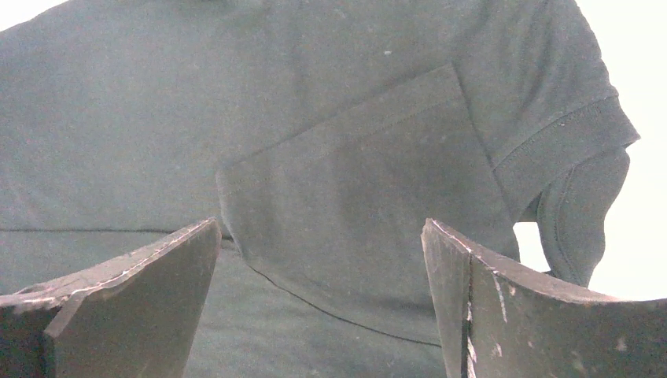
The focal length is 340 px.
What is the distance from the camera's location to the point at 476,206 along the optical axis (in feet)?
0.674

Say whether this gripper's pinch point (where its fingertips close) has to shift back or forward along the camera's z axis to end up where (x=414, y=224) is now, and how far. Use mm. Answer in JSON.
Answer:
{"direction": "forward", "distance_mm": 69}

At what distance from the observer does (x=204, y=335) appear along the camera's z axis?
0.273 metres

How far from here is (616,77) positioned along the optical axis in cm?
18.0

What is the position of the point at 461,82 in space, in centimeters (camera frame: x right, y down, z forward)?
(7.9, -6.3, 20.3)

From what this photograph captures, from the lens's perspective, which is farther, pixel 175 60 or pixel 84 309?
pixel 175 60

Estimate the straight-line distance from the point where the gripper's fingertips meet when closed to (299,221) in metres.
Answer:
0.094

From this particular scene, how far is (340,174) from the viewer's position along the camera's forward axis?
229 millimetres

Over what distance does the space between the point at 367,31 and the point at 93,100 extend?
9.60 inches

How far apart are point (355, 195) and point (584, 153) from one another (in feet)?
0.439

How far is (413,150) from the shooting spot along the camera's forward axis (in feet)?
0.701

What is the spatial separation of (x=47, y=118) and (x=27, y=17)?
0.093 metres

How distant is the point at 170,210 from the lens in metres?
0.275

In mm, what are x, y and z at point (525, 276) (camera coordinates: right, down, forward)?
(49, 23, 84)

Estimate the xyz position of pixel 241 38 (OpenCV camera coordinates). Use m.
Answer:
(-0.065, -0.108, 0.244)

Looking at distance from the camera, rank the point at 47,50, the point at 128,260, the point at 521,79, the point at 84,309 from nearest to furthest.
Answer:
the point at 84,309 → the point at 128,260 → the point at 521,79 → the point at 47,50

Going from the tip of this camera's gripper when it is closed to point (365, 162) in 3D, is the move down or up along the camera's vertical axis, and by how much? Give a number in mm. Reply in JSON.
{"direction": "up", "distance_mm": 34}

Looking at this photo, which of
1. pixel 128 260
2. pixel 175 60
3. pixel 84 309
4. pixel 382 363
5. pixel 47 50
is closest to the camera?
pixel 84 309

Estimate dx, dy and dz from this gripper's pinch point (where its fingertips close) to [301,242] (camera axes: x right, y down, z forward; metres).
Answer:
(-0.014, 0.021, 0.093)

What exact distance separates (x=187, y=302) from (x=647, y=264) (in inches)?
9.12

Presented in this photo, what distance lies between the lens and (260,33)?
23.9 cm

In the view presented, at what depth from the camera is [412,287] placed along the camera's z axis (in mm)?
221

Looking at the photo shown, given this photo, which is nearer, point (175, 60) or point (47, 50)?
point (175, 60)

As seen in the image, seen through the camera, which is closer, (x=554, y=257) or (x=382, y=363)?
(x=554, y=257)

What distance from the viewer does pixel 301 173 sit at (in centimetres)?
23.8

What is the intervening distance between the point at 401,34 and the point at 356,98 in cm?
4.8

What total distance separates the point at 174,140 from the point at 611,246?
0.990 ft
